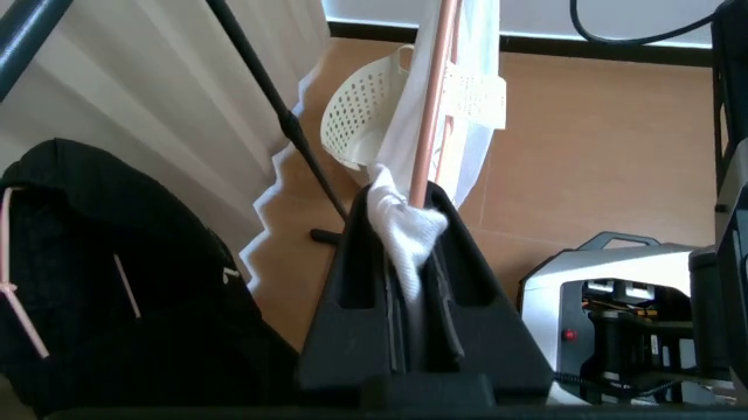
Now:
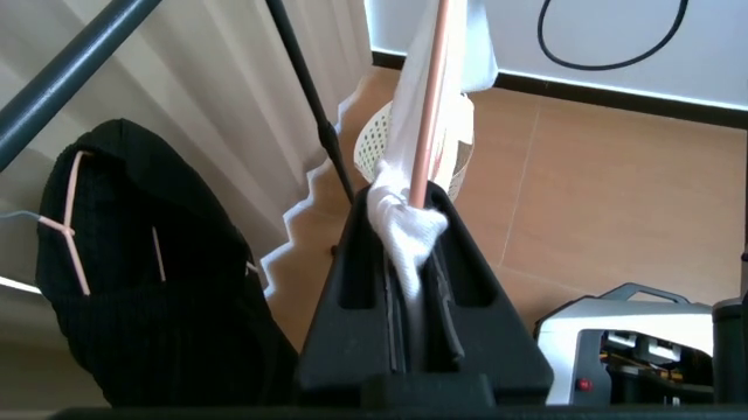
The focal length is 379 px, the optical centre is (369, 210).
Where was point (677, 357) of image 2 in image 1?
[651, 296]
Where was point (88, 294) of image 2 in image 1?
[46, 356]
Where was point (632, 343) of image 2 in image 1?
[610, 288]
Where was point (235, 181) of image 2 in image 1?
[199, 178]
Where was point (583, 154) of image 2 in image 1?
[549, 108]
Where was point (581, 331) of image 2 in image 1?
[563, 285]
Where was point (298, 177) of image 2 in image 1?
[263, 164]
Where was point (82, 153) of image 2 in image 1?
[11, 190]
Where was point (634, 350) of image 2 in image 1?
[612, 294]
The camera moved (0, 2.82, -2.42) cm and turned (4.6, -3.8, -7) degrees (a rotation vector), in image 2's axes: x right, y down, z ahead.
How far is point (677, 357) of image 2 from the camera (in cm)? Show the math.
In image 1: (651, 296)
Lens distortion: small
With the camera's turn undone = (651, 296) rotated by (-4.6, 3.8, 7) degrees = (685, 373)
Disparity in y = 373 - 357 = 16 px
Pixels from centre = 373 - 210 = 163 px
Depth = (focal length · move down - pixels from centre · move ahead) / disparity = (379 · 2.82 - 163 · (-2.42)) / 16 = (1068.78 - (-394.46)) / 16 = 1463.24 / 16 = 91.5 cm
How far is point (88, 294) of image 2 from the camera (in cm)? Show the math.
In image 1: (46, 356)
Lens distortion: small
With the camera's turn undone = (46, 356) rotated by (-4.6, 3.8, 7) degrees = (62, 344)
Disparity in y = 344 - 294 = 50 px
Pixels from centre = 344 - 210 = 134 px
Depth = (focal length · move down - pixels from centre · move ahead) / disparity = (379 · 2.82 - 134 · (-2.42)) / 50 = (1068.78 - (-324.28)) / 50 = 1393.06 / 50 = 27.9 cm
